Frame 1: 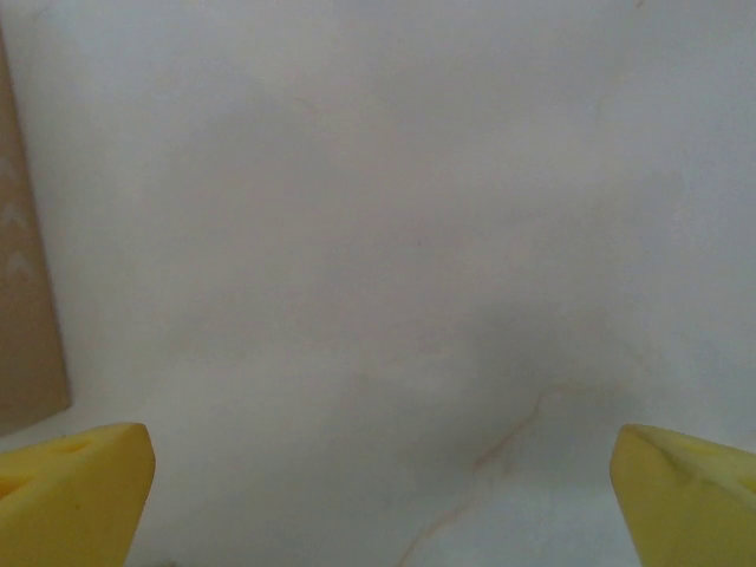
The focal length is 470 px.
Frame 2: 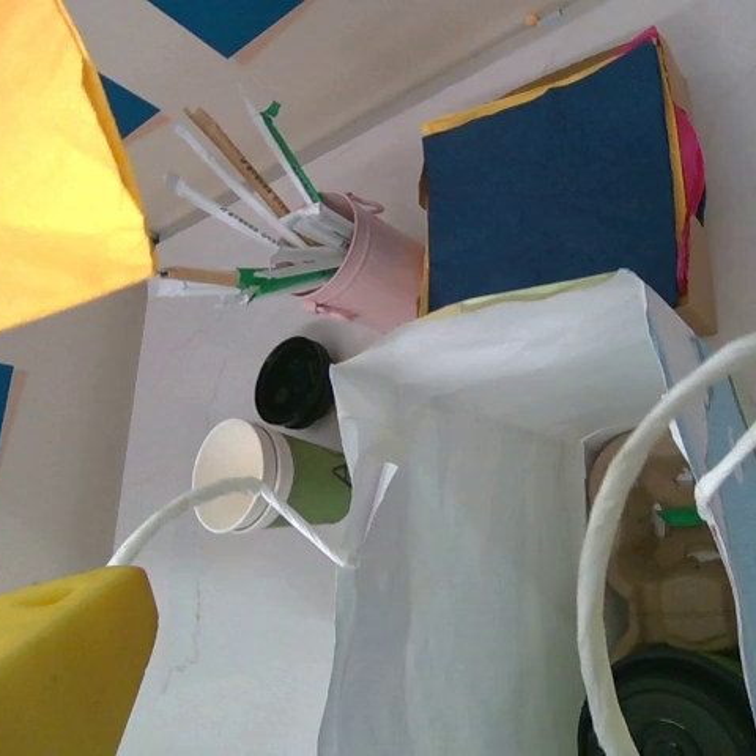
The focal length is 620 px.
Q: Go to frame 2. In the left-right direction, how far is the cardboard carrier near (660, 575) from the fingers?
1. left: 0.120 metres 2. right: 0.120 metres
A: 2
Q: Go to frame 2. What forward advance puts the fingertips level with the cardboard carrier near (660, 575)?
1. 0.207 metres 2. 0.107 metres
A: 1
